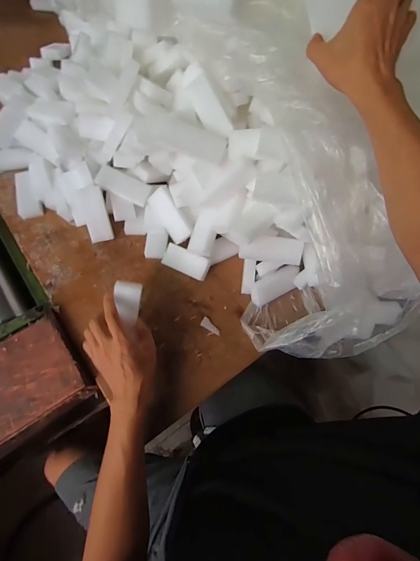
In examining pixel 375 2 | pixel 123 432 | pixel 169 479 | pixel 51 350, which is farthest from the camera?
pixel 169 479

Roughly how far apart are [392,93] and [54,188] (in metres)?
0.567

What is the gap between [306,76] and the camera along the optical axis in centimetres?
42.2

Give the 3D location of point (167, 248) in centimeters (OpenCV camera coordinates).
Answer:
(-8.1, -6.1, 57.9)

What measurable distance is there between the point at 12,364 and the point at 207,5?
2.016ft

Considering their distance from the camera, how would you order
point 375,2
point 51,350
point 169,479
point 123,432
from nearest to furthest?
point 375,2
point 123,432
point 51,350
point 169,479

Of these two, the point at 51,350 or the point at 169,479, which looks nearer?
the point at 51,350

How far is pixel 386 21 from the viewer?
32.6cm

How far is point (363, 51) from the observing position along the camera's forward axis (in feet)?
1.104

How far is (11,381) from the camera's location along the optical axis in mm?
485

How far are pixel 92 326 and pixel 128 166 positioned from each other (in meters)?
0.295

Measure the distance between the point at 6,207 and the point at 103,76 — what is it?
0.323 meters

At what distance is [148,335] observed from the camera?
19.11 inches

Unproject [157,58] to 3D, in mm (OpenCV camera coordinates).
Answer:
(-95, -399, 544)

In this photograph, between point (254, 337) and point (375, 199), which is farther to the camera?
point (254, 337)

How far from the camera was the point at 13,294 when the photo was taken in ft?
1.847

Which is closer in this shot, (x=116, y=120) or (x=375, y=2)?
(x=375, y=2)

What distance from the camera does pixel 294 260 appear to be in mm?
497

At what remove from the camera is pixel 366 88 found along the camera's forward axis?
34.5 cm

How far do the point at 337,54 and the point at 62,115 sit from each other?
0.497 metres

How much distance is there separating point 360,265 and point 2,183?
0.706 meters

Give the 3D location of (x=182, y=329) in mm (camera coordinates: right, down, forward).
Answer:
(-50, 89, 546)

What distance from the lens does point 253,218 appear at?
0.470 meters
